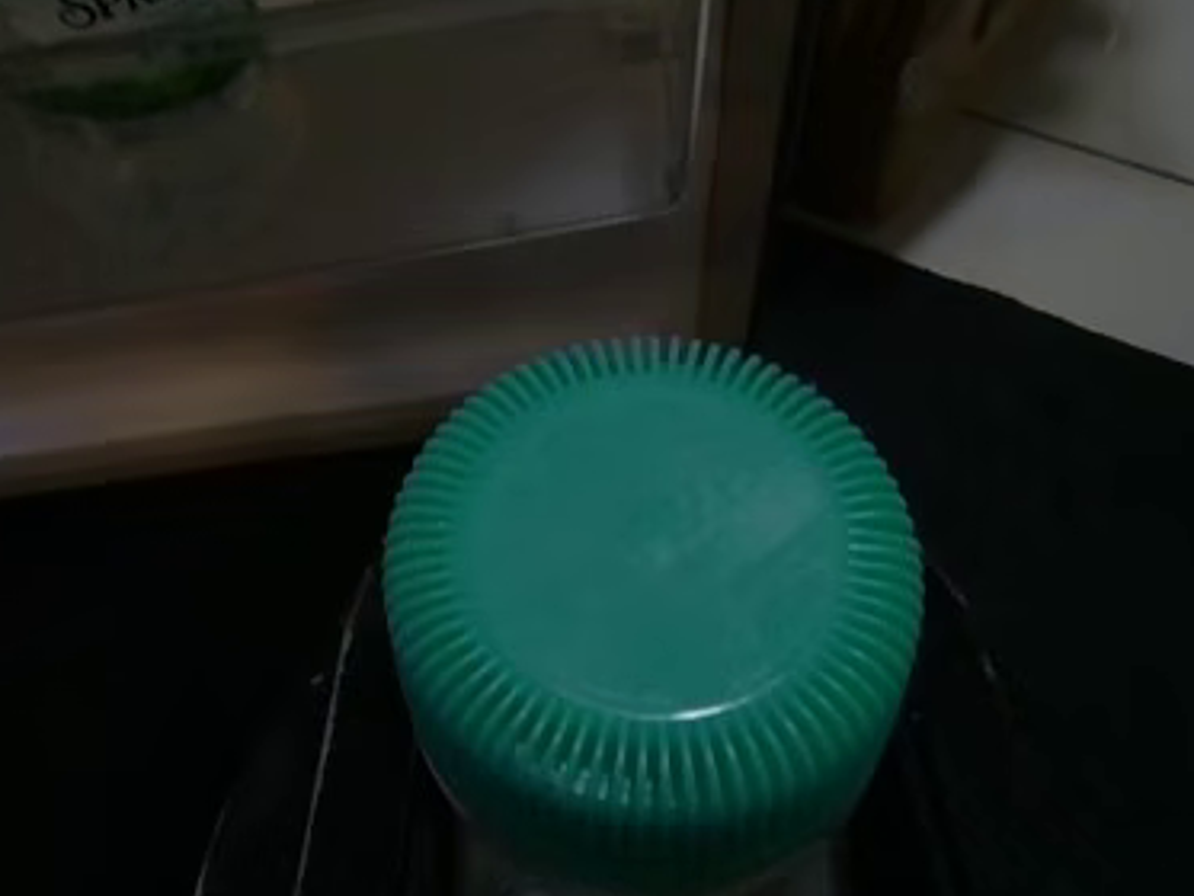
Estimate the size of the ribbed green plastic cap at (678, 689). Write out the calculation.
Real span ≈ 3.2 cm
Edge pixels: (593, 347), (727, 884)
Span in pixels = √((727 − 593)² + (884 − 347)²) = 553 px
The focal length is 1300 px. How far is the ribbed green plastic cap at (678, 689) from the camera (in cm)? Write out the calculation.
Depth = focal length × real span / span in pixels = 1300 × 3.2 / 553 = 7.5 cm
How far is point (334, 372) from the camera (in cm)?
35.9
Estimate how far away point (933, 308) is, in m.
0.374
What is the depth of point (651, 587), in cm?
7.1
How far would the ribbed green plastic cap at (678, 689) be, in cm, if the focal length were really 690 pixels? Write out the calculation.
Depth = focal length × real span / span in pixels = 690 × 3.2 / 553 = 4.0 cm
